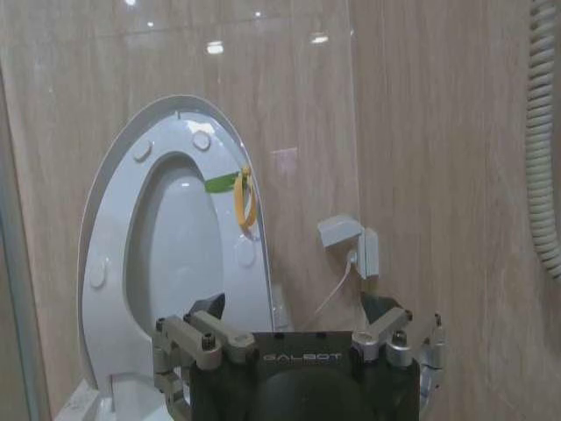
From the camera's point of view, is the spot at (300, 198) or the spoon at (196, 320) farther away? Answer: Not in the image.
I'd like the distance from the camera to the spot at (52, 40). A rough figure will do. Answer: 87 cm.
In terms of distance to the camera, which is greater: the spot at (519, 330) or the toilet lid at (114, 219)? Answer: The toilet lid at (114, 219).
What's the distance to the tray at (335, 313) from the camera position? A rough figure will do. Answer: Not in view.
